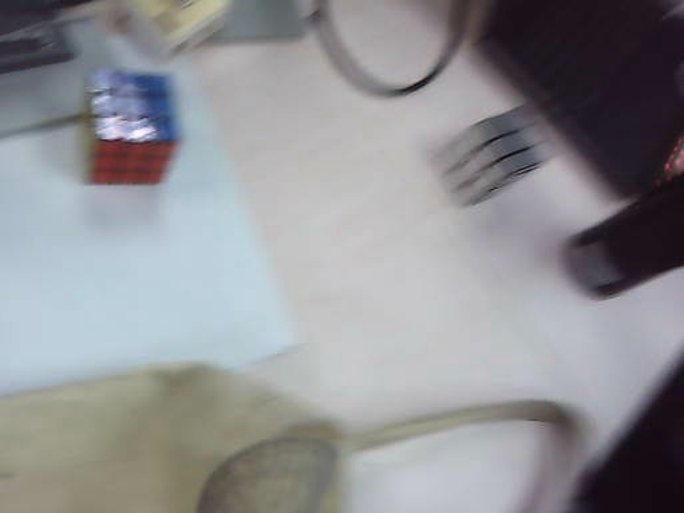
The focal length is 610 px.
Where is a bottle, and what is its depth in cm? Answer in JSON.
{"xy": [635, 245], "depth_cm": 57.0}
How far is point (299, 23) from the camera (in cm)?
58.4
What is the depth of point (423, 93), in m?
0.619
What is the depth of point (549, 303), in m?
0.586
